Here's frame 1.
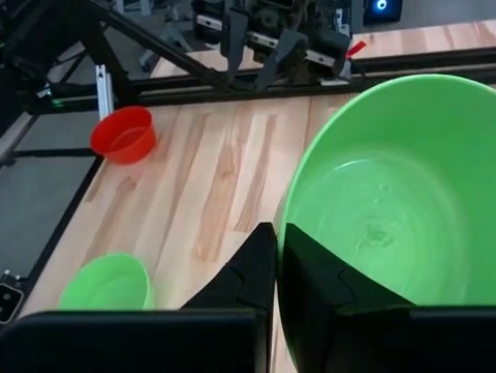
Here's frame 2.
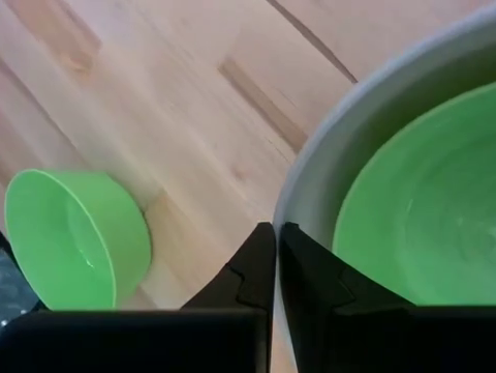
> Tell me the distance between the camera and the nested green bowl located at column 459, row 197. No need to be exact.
That's 0.14 m.
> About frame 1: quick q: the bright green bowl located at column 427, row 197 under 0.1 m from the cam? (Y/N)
N
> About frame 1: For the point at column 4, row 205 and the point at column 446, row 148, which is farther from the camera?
The point at column 4, row 205 lies farther out.
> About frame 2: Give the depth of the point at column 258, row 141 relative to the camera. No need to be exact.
0.18 m.
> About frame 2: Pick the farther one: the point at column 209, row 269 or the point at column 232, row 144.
Probably the point at column 209, row 269.
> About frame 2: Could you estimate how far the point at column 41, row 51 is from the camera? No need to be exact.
About 0.25 m.
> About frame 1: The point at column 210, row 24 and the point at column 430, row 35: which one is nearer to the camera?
Going with the point at column 210, row 24.
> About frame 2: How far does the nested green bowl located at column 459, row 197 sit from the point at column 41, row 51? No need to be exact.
0.29 m or so.
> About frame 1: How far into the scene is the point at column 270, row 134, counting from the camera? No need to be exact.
0.57 m from the camera.
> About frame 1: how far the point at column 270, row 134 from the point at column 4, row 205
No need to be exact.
Best guess: 1.99 m.
